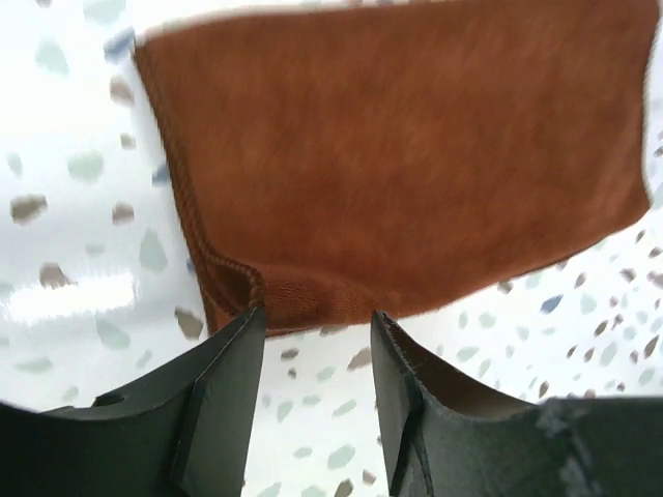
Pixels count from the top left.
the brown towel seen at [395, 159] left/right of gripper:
Right
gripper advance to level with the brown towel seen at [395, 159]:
10.0 cm
